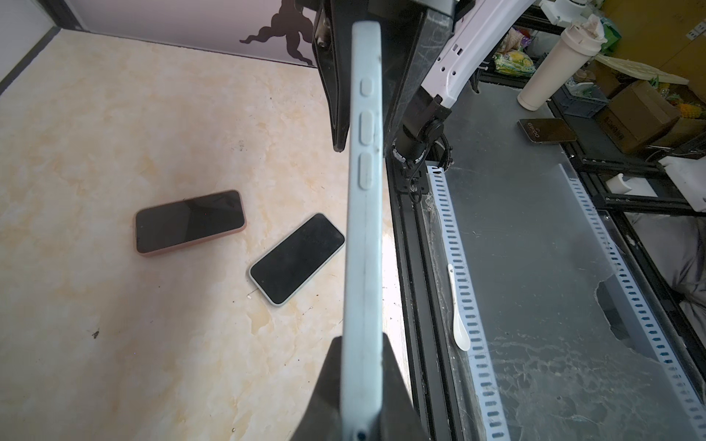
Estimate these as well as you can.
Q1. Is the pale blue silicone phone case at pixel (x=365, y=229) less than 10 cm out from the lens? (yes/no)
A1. yes

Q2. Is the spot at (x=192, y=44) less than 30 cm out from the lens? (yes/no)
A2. no

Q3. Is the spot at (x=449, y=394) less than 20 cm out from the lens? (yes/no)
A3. no

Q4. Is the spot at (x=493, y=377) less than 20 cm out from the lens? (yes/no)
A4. no

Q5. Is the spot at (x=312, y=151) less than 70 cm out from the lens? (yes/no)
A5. yes

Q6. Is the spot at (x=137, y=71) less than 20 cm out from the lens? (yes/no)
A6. no

